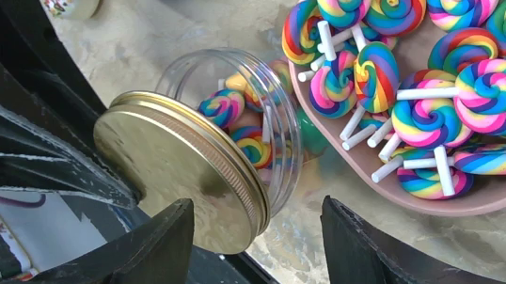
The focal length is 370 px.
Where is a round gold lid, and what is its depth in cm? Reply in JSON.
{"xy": [178, 156], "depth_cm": 13.7}
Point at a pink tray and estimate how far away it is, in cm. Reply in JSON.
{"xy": [493, 194], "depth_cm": 11.6}
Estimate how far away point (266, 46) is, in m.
0.207
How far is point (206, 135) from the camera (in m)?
0.131
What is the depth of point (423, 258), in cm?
9.0
